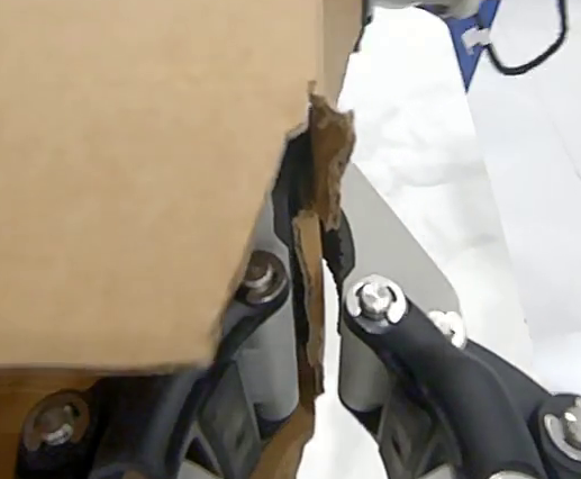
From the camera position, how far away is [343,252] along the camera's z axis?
10.0 centimetres

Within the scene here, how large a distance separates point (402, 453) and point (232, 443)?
0.026 m

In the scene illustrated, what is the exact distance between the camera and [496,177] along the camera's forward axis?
4.945 ft

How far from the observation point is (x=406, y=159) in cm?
46.9

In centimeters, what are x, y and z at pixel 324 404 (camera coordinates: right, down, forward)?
(1.9, 9.3, 32.1)

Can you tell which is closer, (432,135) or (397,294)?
(397,294)

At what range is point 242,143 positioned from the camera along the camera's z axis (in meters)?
0.066

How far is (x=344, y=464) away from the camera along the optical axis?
0.302 metres

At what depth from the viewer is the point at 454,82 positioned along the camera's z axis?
1.825 ft

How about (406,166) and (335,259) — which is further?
(406,166)

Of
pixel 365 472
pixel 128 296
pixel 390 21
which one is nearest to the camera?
pixel 128 296

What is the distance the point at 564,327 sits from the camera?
3.899ft

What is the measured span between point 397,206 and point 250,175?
0.377 meters

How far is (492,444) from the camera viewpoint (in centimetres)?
7.1

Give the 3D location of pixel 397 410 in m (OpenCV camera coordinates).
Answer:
(0.017, 0.026, 0.087)

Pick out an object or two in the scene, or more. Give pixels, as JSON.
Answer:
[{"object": "carton", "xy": [8, 137]}]

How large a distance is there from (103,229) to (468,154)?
465 mm

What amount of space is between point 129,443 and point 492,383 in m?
0.050
